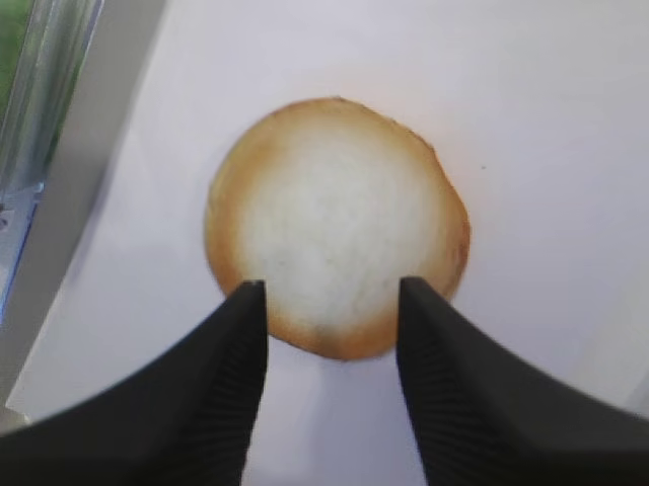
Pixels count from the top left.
camera to the spot at [538, 176] distance pls
Give it in metres.
Answer:
0.184
How far away from the viewer does the spot at [373, 407] sit in metres?
Answer:
0.212
Estimate the camera's range to the spot at [307, 141]. Give it in metres.
Answer:
0.180
So how far away from us is the spot at [446, 233] in this picture in metres?
Answer:
0.182
How far from the camera would you say the spot at [37, 150] is in metres?
Answer:
0.186
How far is the spot at [373, 407] located from the spot at [260, 31] in metres?
Answer:
0.161
How far does the spot at [303, 64] lie from the point of view of this shot in metres?
Answer:
0.193
